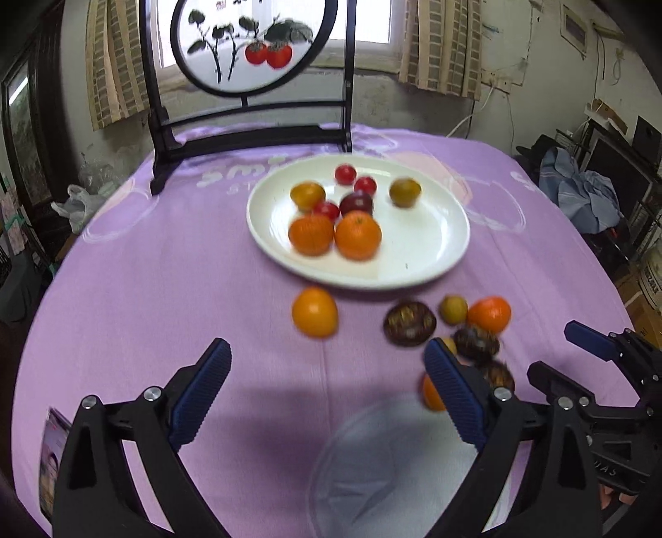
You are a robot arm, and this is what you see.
Is it the smooth round orange fruit @ (x=311, y=232) or the white plate @ (x=426, y=238) that's farther from the camera?

white plate

From this photo, how wide is the smooth round orange fruit @ (x=311, y=232), in inches?

1.7

